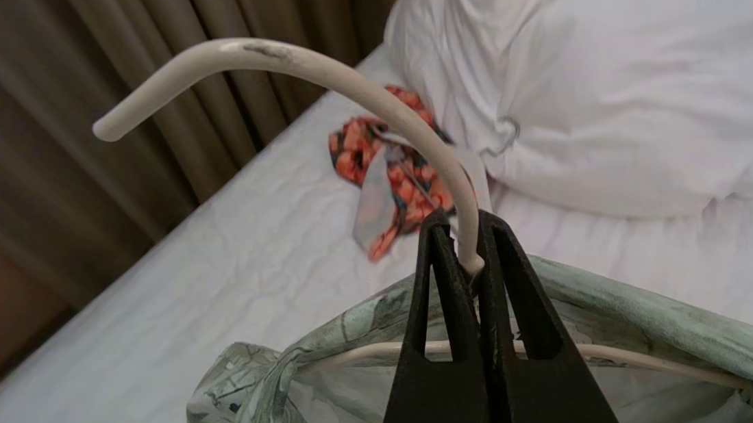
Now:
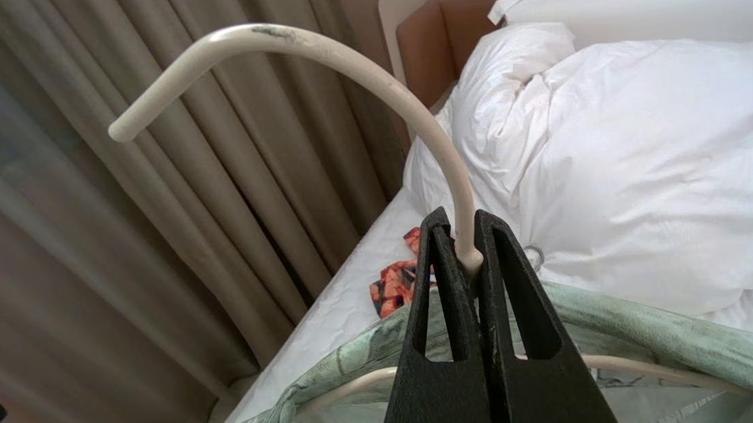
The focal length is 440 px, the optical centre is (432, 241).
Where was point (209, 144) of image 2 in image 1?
out of view
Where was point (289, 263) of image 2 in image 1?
[247, 112]
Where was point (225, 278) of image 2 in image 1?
[172, 110]
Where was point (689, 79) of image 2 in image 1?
out of view
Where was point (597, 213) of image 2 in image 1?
[587, 88]
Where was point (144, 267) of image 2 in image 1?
[76, 78]
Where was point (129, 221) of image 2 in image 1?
[57, 17]
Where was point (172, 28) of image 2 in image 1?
out of view
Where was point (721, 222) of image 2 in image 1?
[711, 121]
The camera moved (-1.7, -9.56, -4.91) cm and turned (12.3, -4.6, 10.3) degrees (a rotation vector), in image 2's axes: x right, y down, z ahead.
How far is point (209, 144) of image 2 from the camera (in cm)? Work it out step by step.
Match in image 1: out of view, so can't triangulate
Depth ≈ 153.3 cm
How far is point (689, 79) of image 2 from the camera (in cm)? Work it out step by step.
Match in image 1: out of view, so can't triangulate
Depth ≈ 82.1 cm
